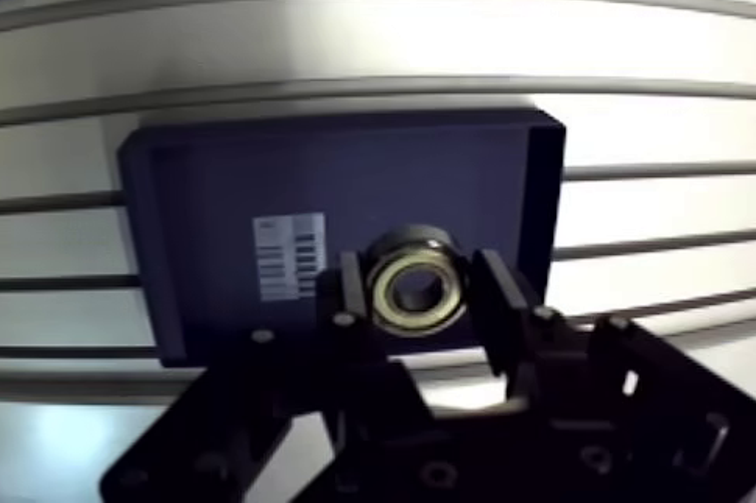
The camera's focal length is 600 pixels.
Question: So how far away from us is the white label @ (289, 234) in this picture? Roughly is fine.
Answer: 0.31 metres

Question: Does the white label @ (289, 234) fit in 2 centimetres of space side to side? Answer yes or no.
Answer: no

